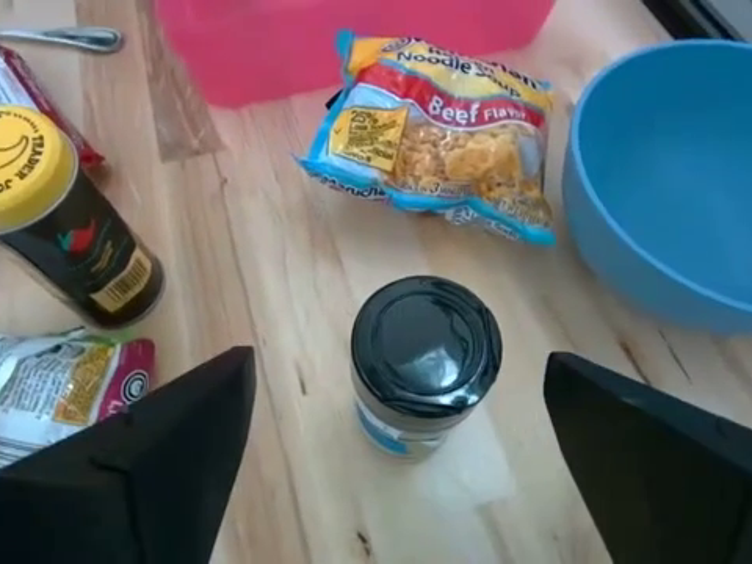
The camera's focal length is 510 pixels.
Q1. Check whether the round black lid at [426, 337] measures more than 3cm from side to side.
(1) Yes (2) No
A1. 1

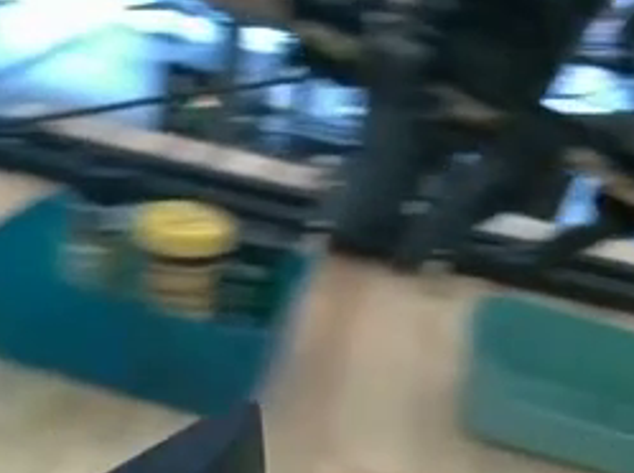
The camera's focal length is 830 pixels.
Q2. Check whether the yellow-lidded jar at [184, 232] measures more than 6.6cm from side to side.
(1) No (2) Yes
A2. 1

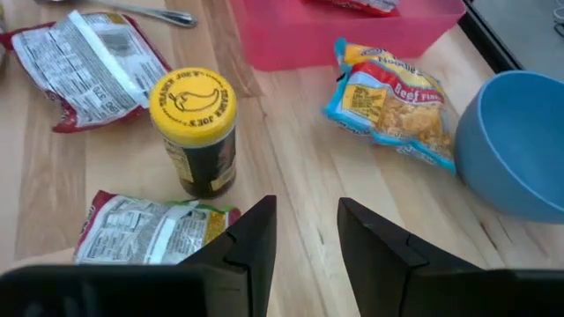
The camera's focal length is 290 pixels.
Q3. Check whether the yellow lid at [192, 102] measures more than 2cm from side to side.
(1) Yes (2) No
A3. 1

